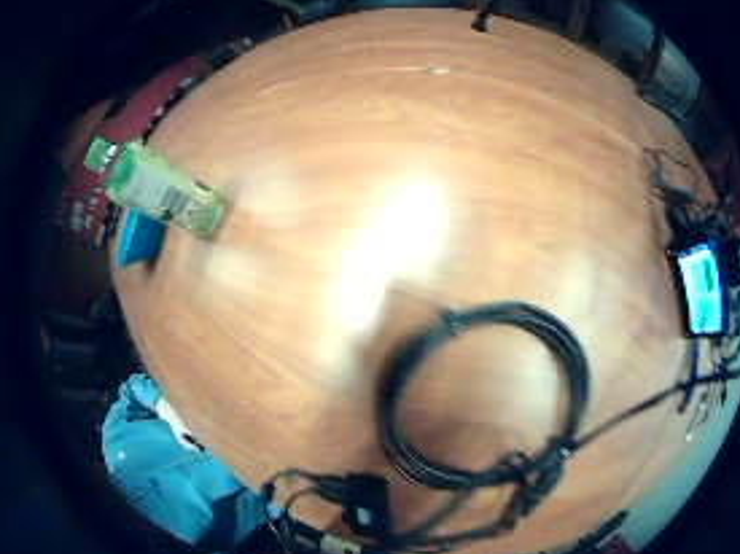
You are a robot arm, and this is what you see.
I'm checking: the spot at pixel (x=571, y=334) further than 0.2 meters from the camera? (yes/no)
No
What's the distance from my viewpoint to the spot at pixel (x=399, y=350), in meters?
0.143 meters
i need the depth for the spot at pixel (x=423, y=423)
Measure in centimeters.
12.9 centimeters
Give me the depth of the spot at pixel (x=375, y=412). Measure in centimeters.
13.3 centimeters
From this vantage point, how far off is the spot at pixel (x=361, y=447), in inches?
5.0 inches
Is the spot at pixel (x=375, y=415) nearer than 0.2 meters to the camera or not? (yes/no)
Yes
